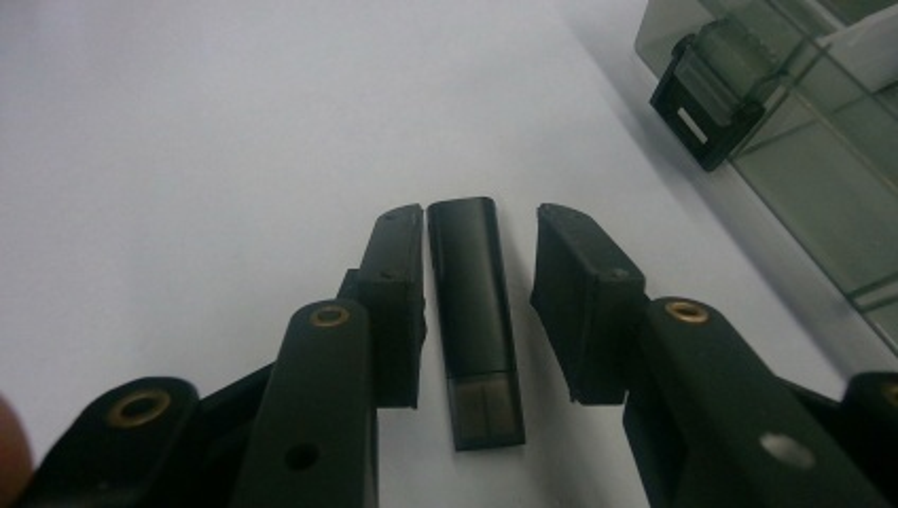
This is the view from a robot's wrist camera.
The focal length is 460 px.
From one end to the other, the slim dark stick is roughly 57 millimetres.
A gripper closing on the slim dark stick needs an opening of about 15 millimetres.
The real-world distance between the black latch @ x=706, y=100 and the slim dark stick @ x=477, y=318 is approximately 79 millimetres.
